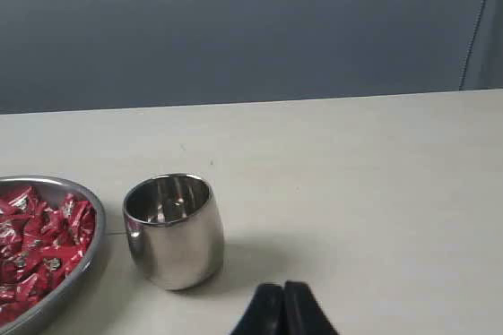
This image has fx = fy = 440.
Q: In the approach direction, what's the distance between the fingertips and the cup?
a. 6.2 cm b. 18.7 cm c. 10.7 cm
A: b.
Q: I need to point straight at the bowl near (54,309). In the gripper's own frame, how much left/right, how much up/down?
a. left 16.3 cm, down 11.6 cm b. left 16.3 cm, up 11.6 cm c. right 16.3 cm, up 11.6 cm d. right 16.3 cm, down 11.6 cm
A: a.
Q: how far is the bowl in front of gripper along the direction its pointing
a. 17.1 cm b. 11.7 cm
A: a.
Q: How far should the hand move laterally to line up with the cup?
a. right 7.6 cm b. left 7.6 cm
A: b.
